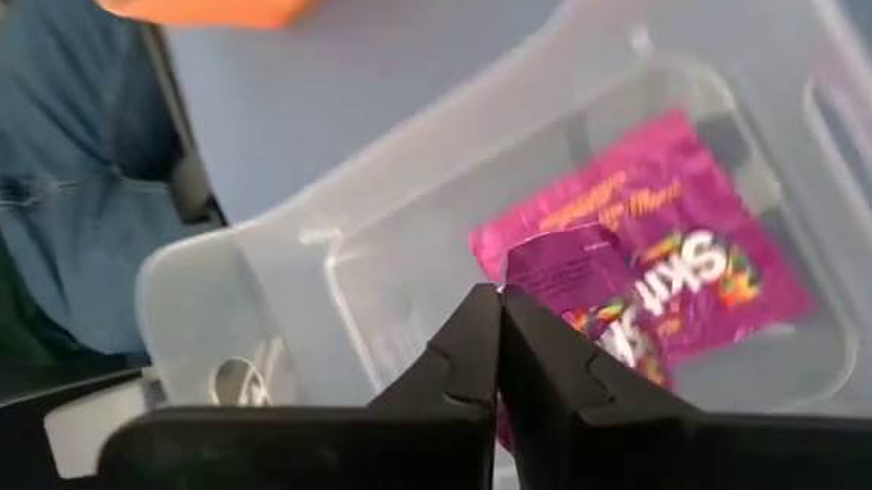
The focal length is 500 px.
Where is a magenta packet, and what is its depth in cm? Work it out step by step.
Location: (716, 288)
Edges: (575, 173), (692, 355)
Apparent span = √((692 - 575)² + (355 - 173)²) = 216 px
Actual span ≈ 6.5 cm
Distance from the camera = focal length · actual span / apparent span = 500 · 6.5 / 216 = 15.0 cm
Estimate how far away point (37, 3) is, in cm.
48.4
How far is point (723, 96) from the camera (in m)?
0.151
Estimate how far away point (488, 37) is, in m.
0.182
